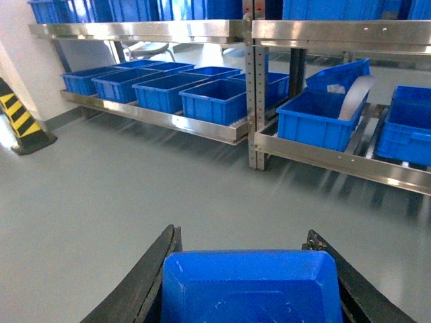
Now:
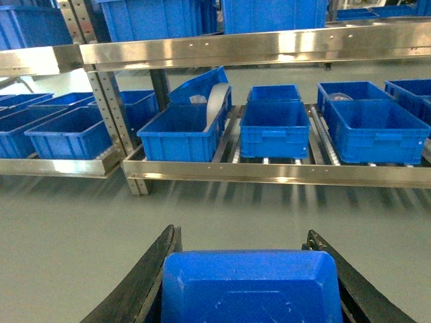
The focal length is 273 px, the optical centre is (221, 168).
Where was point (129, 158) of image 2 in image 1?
[261, 132]
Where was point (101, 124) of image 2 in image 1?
[242, 95]
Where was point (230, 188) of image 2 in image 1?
[349, 182]
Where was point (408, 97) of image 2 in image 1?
out of view
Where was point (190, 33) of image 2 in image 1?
[367, 17]
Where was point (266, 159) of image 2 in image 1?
[406, 163]
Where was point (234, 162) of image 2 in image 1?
[367, 158]
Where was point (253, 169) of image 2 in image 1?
[389, 169]
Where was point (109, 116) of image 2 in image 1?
[252, 90]
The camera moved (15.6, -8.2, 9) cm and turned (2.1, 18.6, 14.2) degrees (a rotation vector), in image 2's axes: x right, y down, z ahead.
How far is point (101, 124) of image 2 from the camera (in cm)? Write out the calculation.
In image 1: (242, 95)
Lens distortion: small
Corrected for the turn = (242, 95) rotated by (-2.1, -18.6, -14.2) degrees = (135, 111)
Parallax in x = 135 - 101 = 34 px
Pixels from centre = 135 - 221 = -86 px
Depth = (focal length × move right - pixels from centre × move ahead) / parallax = (273 × 15.6 - (-86) × 9) / 34 = (4258.8 - (-774)) / 34 = 5032.8 / 34 = 148.0 cm
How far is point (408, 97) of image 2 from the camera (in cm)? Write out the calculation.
In image 1: out of view, so can't triangulate
Estimated depth ≈ 152.9 cm
